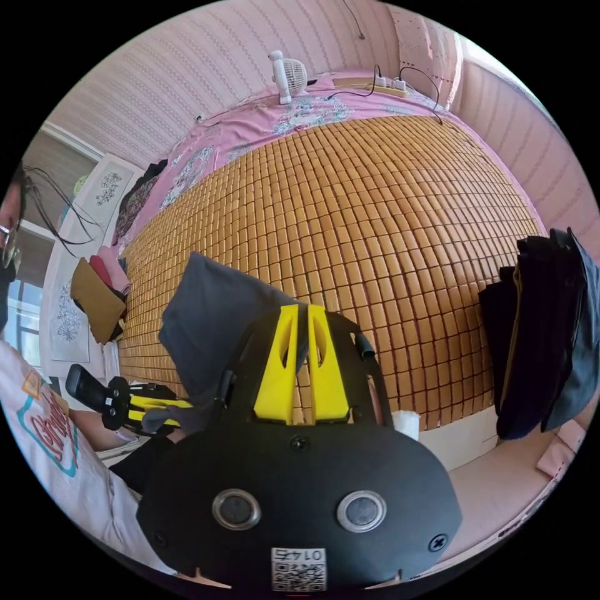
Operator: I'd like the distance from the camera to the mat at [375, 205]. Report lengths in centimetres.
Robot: 26.8
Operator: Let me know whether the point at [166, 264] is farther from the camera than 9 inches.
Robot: Yes.
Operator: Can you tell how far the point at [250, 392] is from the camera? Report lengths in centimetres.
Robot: 6.4
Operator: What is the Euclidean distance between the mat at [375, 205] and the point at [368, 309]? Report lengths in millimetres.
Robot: 187
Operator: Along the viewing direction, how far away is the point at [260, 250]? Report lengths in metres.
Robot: 0.324
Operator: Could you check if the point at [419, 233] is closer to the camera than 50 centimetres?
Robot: Yes.
